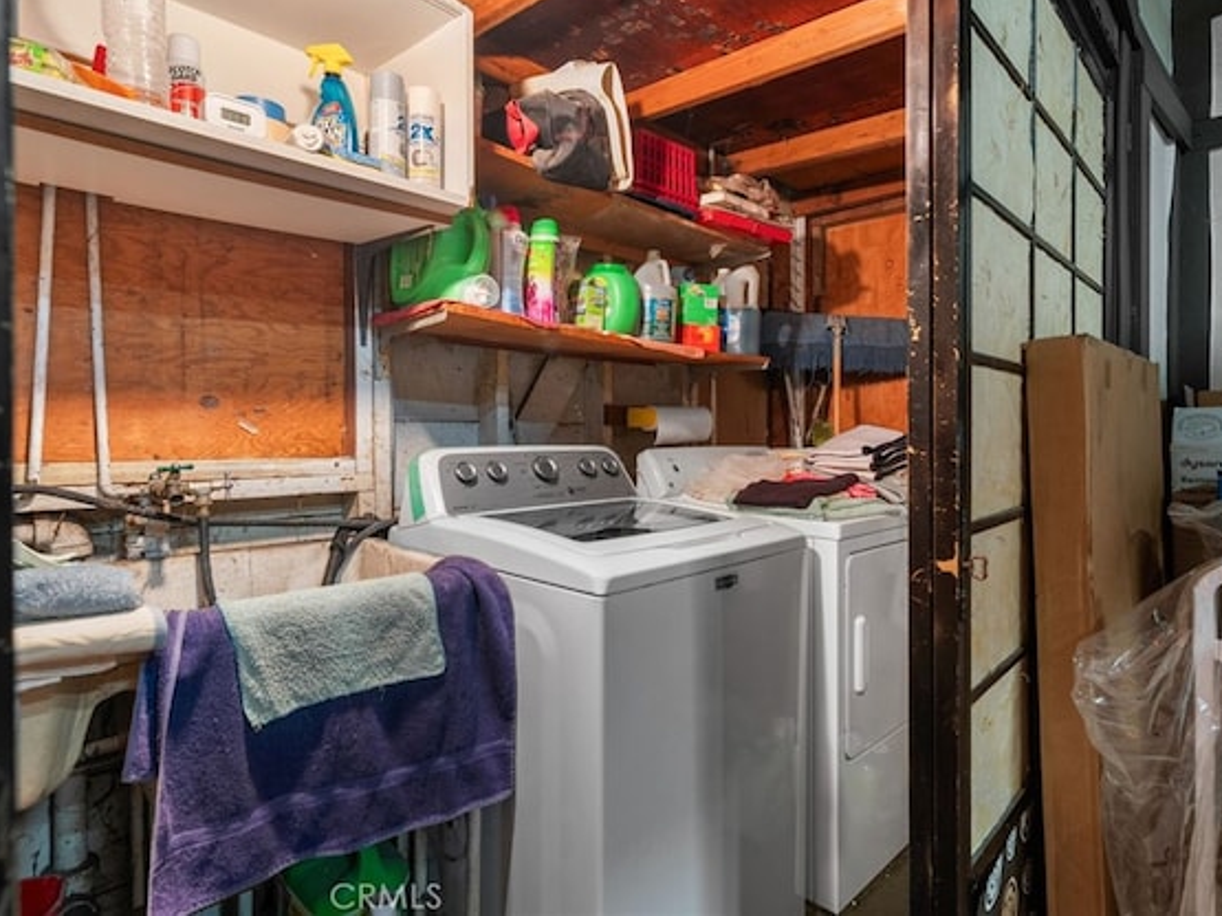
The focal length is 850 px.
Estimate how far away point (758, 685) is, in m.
1.910
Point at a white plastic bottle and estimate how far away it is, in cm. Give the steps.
Position in the image: (386, 122)
Edge pixels: (384, 69), (390, 172)
Size in the image = √((390 - 384)² + (172 - 69)²) = 103 px
Actual size ≈ 22.4 cm
Distance = focal length · actual size / size in the image = 850 · 22.4 / 103 = 184.9 cm
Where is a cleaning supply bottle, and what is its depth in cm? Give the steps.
Position in the image: (335, 102)
Edge pixels: (324, 45), (346, 159)
Size in the image = √((346 - 324)² + (159 - 45)²) = 116 px
Actual size ≈ 24.6 cm
Distance = focal length · actual size / size in the image = 850 · 24.6 / 116 = 180.3 cm
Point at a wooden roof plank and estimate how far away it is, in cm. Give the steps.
Position in the image: (824, 144)
Edge pixels: (734, 166), (903, 126)
Size in the image = √((903 - 734)² + (166 - 126)²) = 174 px
Actual size ≈ 59.8 cm
Distance = focal length · actual size / size in the image = 850 · 59.8 / 174 = 292.1 cm
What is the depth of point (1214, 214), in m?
2.942
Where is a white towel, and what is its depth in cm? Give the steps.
Position in the image: (333, 641)
Edge pixels: (238, 663), (437, 619)
Size in the image = √((437 - 238)² + (663 - 619)²) = 204 px
Actual size ≈ 35.3 cm
Distance = focal length · actual size / size in the image = 850 · 35.3 / 204 = 147.1 cm
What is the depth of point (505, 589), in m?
1.720
